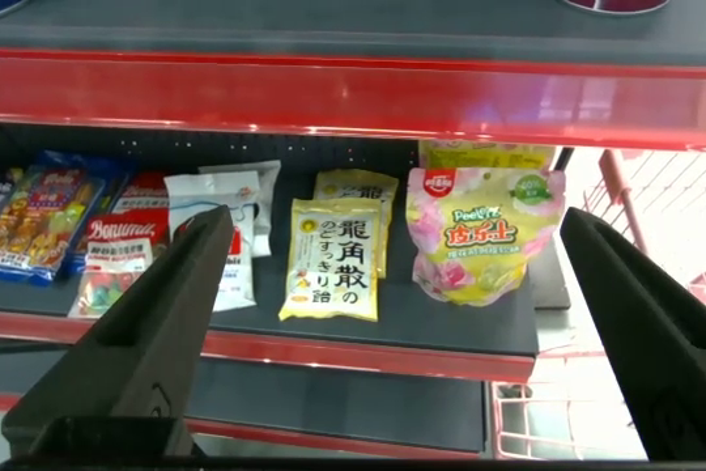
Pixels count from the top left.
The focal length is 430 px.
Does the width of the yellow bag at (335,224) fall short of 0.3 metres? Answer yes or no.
yes
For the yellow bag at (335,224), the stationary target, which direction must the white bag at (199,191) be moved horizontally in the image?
right
